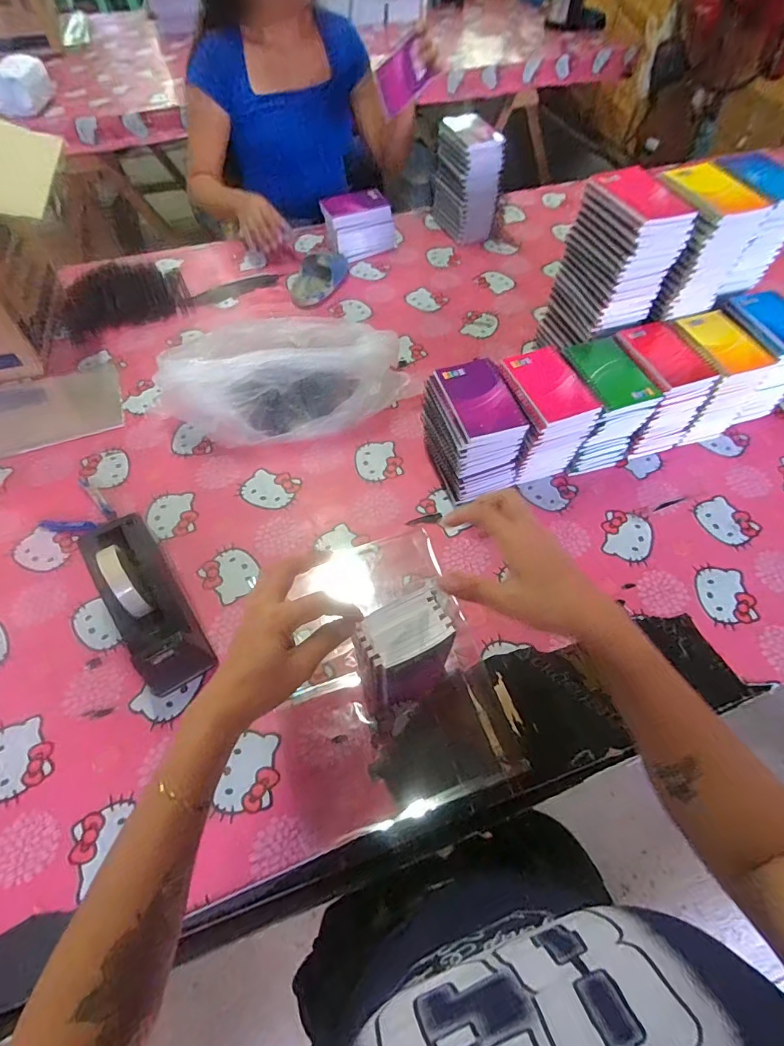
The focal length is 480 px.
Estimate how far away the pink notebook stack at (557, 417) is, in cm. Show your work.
Opposite edges: (549, 347), (549, 478)
Actual size ~ 19.1 cm
Size in pixels = 478 - 347 = 131 px
Distance from the camera = focal length * actual size / size in pixels = 480 * 19.1 / 131 = 70.0 cm
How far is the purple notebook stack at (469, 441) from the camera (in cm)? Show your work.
Opposite edges: (476, 359), (476, 498)
Actual size ~ 19.8 cm
Size in pixels = 498 - 359 = 139 px
Distance from the camera = focal length * actual size / size in pixels = 480 * 19.8 / 139 = 68.4 cm
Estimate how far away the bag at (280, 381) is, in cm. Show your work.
Opposite edges: (158, 394), (398, 366)
Actual size ~ 39.4 cm
Size in pixels = sqrt((398 - 158)**2 + (394 - 366)**2) = 242 px
Distance from the camera = focal length * actual size / size in pixels = 480 * 39.4 / 242 = 78.1 cm
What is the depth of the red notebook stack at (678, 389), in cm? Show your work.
Opposite edges: (658, 323), (658, 453)
Actual size ~ 20.2 cm
Size in pixels = 453 - 323 = 130 px
Distance from the camera = focal length * actual size / size in pixels = 480 * 20.2 / 130 = 74.6 cm
